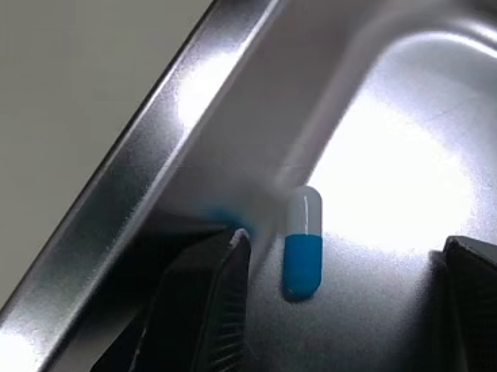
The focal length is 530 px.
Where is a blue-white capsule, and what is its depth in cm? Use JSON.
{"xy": [303, 241], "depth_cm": 10.2}
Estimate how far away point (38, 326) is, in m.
0.074
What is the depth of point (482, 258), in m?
0.092
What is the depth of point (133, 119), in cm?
8.4
